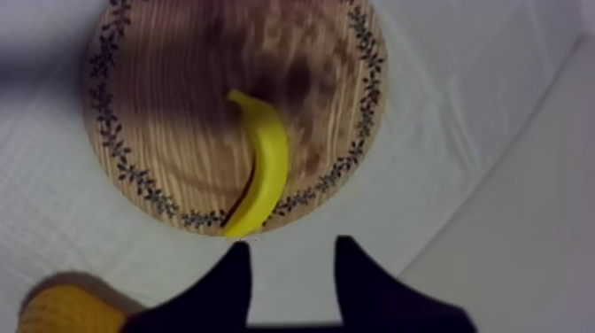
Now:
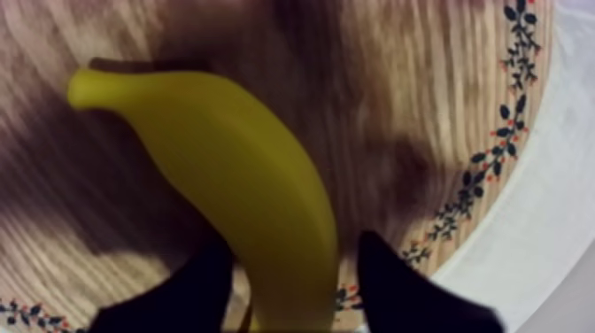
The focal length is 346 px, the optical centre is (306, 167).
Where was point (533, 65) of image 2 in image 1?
[369, 129]
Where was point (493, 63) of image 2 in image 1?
[352, 125]
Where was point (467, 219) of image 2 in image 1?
[333, 185]
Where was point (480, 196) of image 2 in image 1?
[339, 176]
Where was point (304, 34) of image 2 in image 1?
[293, 101]
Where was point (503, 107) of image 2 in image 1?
[353, 142]
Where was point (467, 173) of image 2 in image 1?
[335, 164]
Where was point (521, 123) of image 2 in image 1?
[360, 150]
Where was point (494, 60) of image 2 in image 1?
[352, 124]
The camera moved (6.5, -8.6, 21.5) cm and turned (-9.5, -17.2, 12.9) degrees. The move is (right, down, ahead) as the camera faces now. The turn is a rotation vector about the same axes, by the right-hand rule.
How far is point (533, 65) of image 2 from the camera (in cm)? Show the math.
In image 1: (369, 129)
Lens distortion: too large to triangulate
Depth by eye ≈ 11.6 cm
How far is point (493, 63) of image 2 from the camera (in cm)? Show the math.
In image 1: (352, 125)
Lens distortion: too large to triangulate
Depth by eye ≈ 11.3 cm
